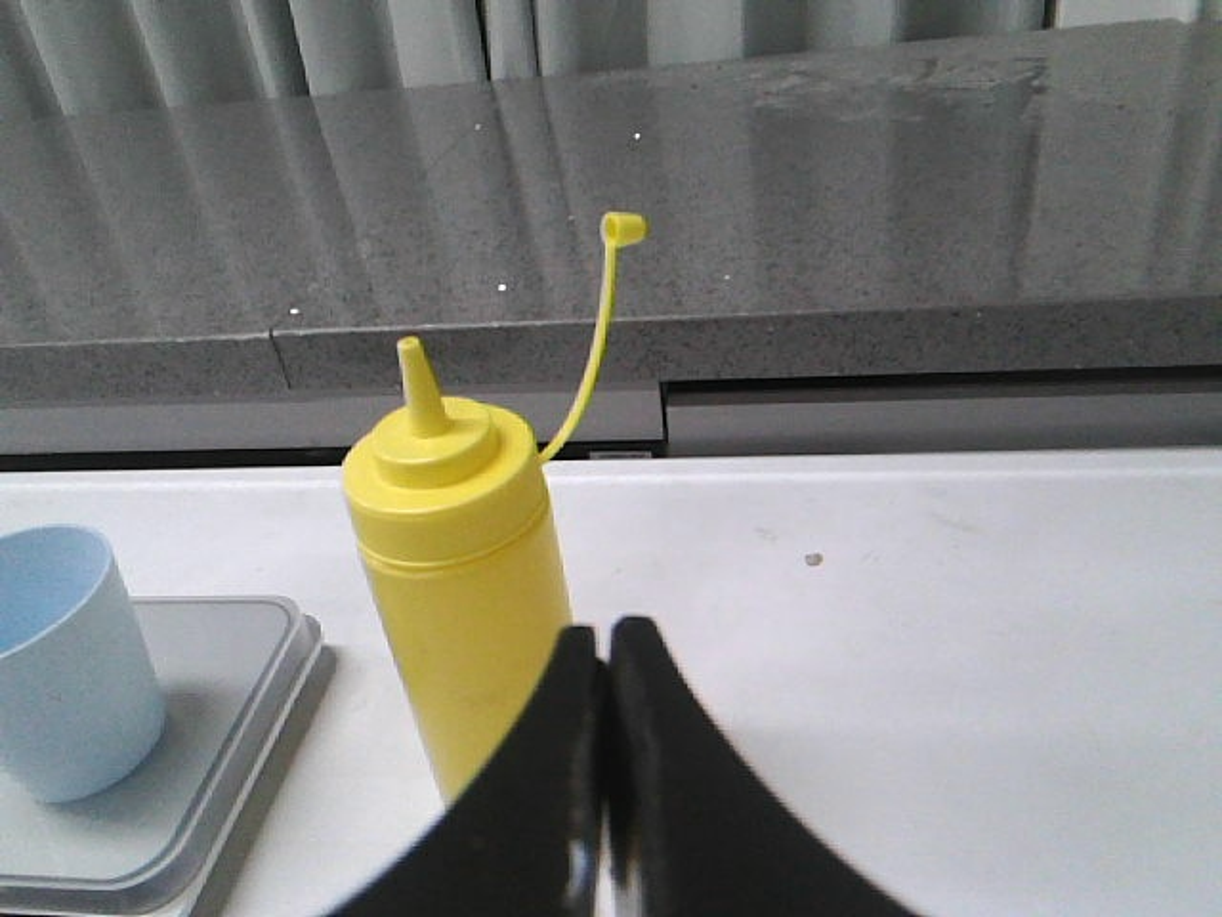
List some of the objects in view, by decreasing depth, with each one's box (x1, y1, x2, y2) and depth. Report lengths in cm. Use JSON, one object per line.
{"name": "gray tray", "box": [0, 598, 323, 915], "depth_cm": 40.6}
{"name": "light blue cup", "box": [0, 525, 164, 802], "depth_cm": 33.3}
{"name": "yellow squeeze bottle", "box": [344, 214, 647, 800], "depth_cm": 27.9}

